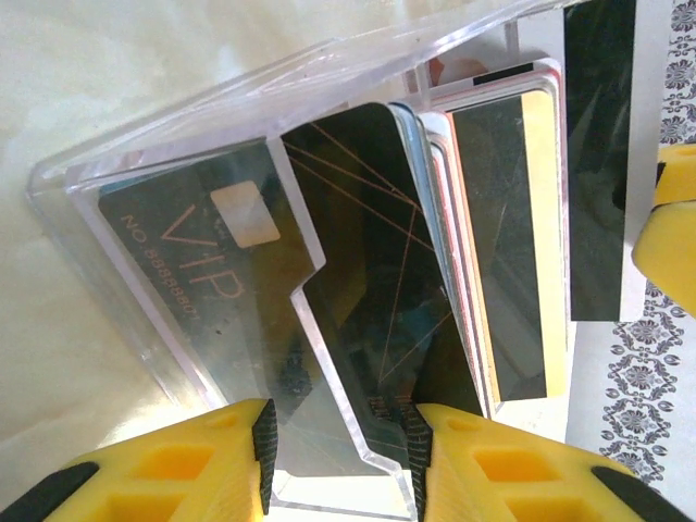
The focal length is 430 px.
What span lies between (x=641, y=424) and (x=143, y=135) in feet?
2.137

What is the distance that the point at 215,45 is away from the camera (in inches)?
3.96

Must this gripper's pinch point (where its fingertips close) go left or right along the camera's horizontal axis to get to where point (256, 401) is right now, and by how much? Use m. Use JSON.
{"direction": "left", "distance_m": 0.018}

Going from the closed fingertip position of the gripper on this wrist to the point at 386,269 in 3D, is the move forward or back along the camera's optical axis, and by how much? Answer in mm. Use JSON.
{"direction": "back", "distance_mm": 17}

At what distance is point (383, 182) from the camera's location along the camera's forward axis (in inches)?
2.68

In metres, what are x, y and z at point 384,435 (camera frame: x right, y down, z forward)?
(0.010, 0.038, 0.096)

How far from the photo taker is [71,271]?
82 mm

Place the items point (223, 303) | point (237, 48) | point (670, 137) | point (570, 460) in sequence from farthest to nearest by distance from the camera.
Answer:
point (670, 137) → point (237, 48) → point (223, 303) → point (570, 460)

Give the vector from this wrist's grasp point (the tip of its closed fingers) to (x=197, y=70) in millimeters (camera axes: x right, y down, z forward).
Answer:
(-34, -79, 4)

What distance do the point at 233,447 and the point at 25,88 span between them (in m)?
0.070

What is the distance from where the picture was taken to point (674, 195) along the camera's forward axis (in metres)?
0.123

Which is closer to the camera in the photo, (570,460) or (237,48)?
(570,460)

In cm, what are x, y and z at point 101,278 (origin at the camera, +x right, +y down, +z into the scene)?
(-4.9, 0.3, 8.6)

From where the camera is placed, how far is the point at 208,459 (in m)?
0.069

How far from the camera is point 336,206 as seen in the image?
2.79 inches

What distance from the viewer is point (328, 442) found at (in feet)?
0.330

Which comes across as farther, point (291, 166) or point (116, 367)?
point (116, 367)

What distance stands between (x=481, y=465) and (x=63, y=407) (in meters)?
0.079

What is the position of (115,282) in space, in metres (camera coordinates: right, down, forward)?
(-0.047, 0.004, 0.088)

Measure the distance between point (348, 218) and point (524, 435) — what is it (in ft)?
0.156

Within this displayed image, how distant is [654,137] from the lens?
0.111 metres

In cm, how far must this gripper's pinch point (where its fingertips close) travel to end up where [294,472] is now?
2.9

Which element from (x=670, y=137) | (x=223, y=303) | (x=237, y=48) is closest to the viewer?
(x=223, y=303)

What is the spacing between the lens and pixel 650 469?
53.3 centimetres

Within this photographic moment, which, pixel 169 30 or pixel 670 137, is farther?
pixel 670 137

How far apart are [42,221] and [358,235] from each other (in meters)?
0.057

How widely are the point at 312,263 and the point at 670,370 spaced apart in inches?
23.67
